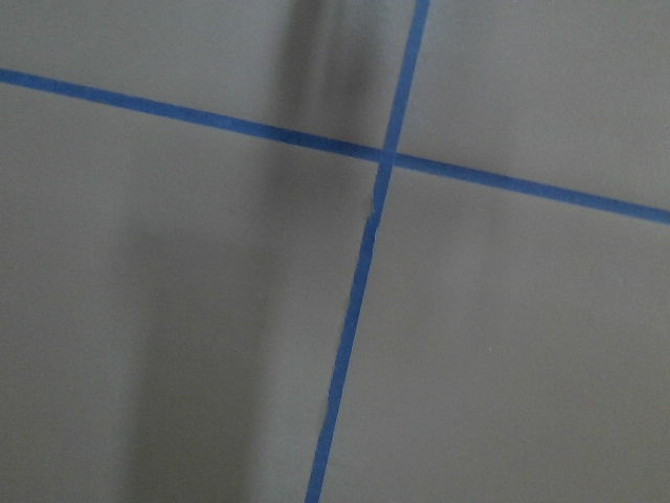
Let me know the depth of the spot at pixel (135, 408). Roughly 0.346 m.
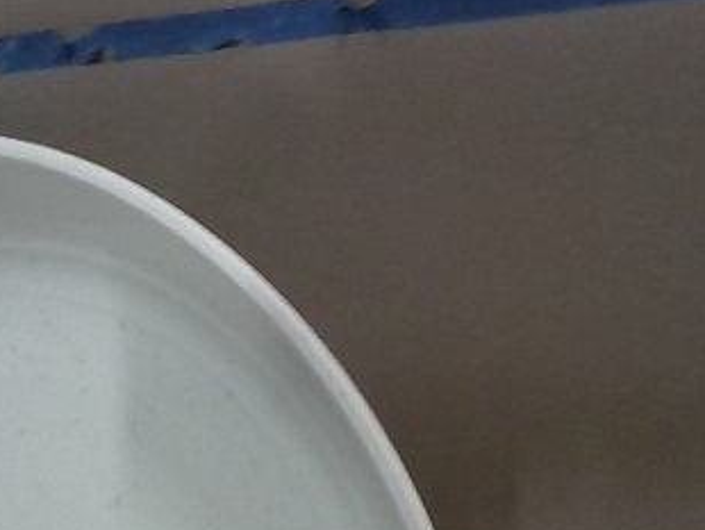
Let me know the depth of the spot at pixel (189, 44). Roughly 0.250 m.
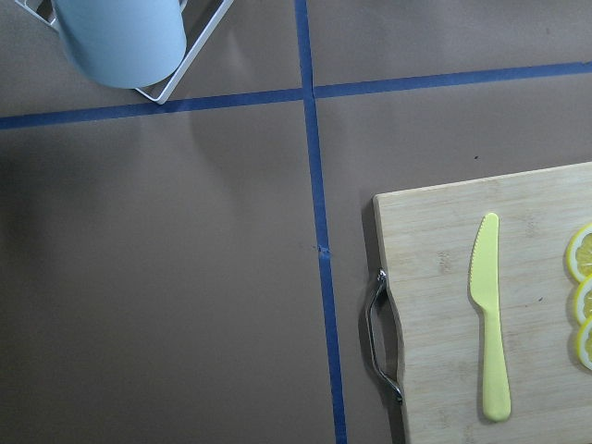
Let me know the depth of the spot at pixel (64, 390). Roughly 0.368 m.
